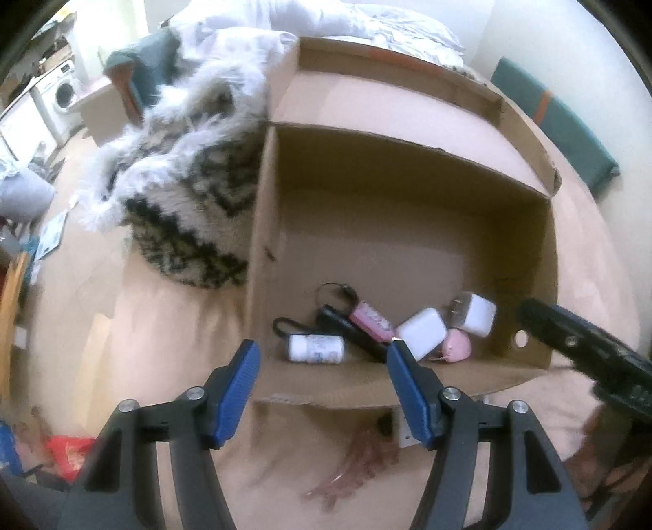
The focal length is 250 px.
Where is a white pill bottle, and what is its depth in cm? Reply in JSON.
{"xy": [316, 349], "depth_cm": 21.5}
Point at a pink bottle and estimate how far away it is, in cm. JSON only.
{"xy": [371, 322], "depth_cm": 22.1}
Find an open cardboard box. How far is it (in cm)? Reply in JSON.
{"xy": [261, 245], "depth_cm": 15.5}
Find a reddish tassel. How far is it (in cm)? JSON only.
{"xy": [355, 465], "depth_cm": 18.9}
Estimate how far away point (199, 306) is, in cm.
23.9
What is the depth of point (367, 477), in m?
0.184
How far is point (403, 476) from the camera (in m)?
0.184
